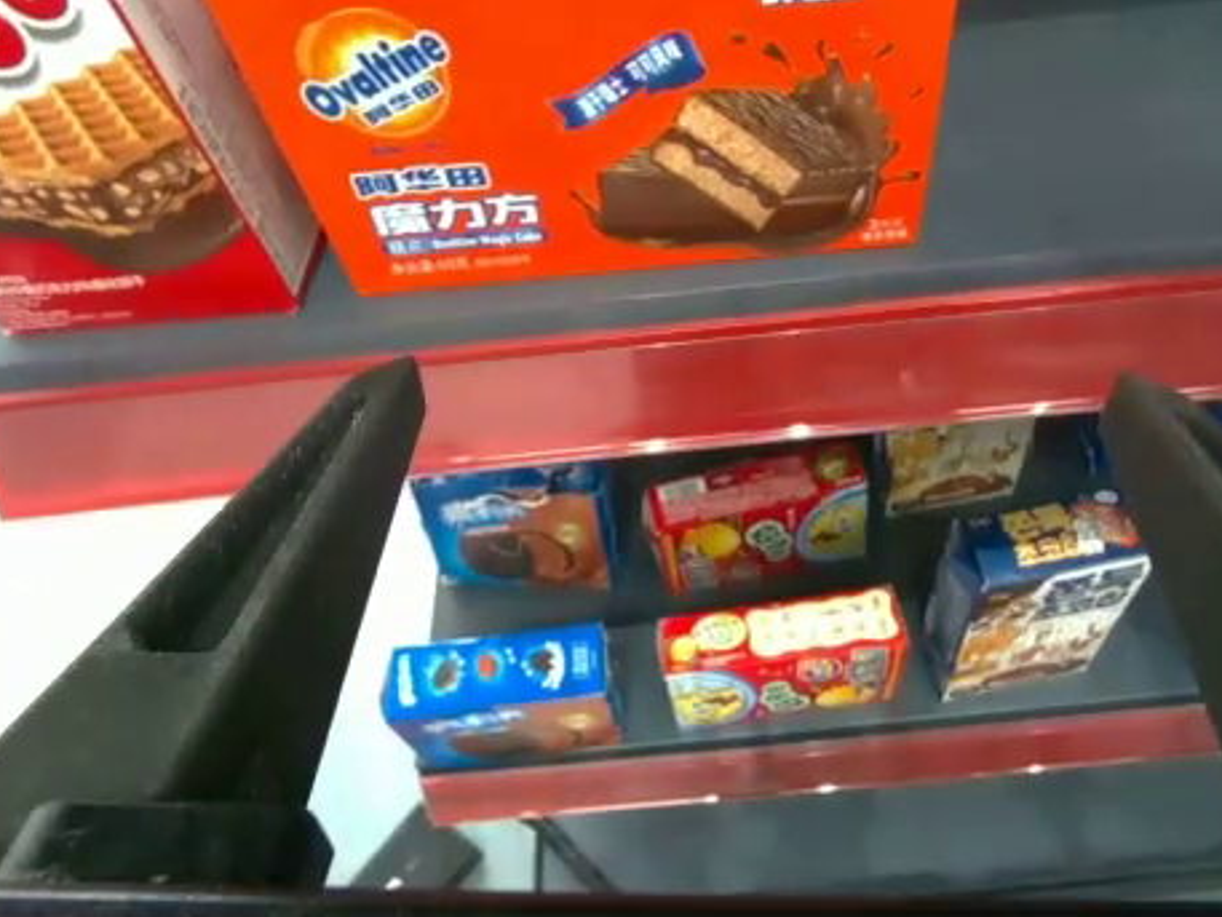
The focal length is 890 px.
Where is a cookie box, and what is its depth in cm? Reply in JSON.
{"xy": [784, 659], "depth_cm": 54.9}
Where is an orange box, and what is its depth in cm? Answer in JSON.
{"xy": [600, 113], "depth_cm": 22.4}
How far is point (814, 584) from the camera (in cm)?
64.9
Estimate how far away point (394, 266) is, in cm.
26.5
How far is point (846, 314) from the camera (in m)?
0.26
